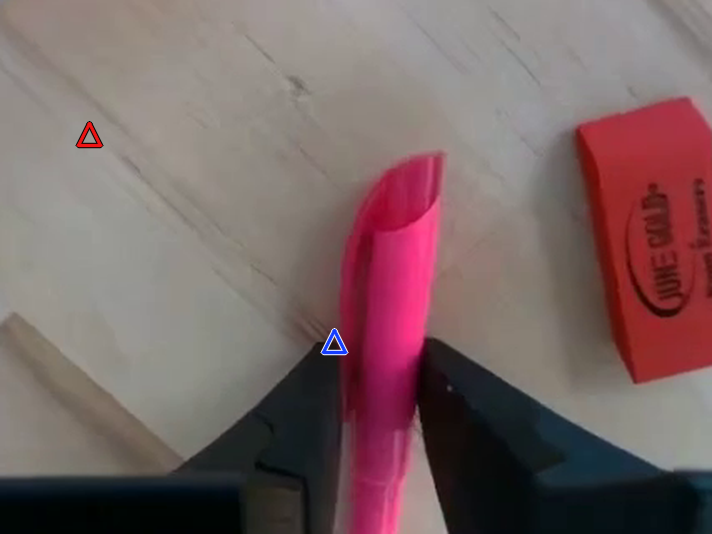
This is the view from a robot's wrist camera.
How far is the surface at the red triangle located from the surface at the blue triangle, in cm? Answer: 5.2 cm
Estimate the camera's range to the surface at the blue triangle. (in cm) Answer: 9.4 cm
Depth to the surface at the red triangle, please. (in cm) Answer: 8.4 cm
